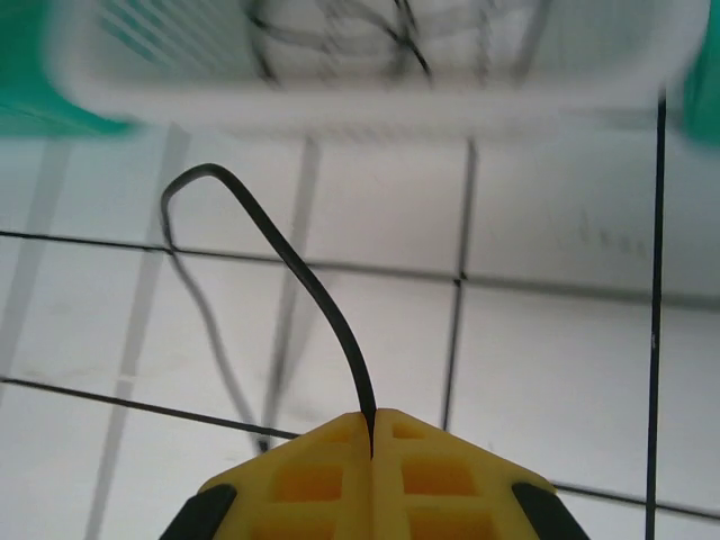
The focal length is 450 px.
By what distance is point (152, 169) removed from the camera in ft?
0.999

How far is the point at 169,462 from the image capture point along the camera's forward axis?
263 millimetres

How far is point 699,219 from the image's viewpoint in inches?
9.00

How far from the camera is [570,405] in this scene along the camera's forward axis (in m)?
0.225

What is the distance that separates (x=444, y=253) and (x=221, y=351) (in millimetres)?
146

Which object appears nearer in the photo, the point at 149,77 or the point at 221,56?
the point at 149,77

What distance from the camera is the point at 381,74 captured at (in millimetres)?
275

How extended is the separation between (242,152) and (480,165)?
15.3cm

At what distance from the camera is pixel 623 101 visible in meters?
0.146

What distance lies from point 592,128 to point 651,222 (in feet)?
0.201

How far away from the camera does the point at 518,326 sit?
237 millimetres

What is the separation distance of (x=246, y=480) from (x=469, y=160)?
0.760 ft

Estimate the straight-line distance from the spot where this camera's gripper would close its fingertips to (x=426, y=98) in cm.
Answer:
12.0

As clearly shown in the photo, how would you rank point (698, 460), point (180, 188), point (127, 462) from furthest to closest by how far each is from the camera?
point (180, 188)
point (127, 462)
point (698, 460)

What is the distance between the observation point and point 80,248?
1.000ft

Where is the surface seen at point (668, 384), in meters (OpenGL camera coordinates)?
(0.153, -0.054, -0.218)

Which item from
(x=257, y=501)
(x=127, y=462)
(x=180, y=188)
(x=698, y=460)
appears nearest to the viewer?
(x=257, y=501)

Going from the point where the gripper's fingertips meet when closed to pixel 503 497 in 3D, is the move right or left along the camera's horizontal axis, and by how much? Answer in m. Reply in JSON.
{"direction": "right", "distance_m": 0.017}

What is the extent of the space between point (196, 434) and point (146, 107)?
0.183m

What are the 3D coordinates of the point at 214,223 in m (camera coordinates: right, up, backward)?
(-0.094, 0.033, -0.287)

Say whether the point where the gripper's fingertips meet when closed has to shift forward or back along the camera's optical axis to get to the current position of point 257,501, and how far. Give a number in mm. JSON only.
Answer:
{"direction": "back", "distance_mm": 32}

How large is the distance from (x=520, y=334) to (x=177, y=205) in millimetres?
229

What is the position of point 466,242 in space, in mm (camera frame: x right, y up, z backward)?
(60, 18, -251)

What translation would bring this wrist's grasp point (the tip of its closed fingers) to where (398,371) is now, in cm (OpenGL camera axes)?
(2.0, -1.9, -15.3)

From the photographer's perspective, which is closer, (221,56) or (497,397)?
(497,397)

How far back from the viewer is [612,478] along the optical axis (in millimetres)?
215

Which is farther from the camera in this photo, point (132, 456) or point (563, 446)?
point (132, 456)
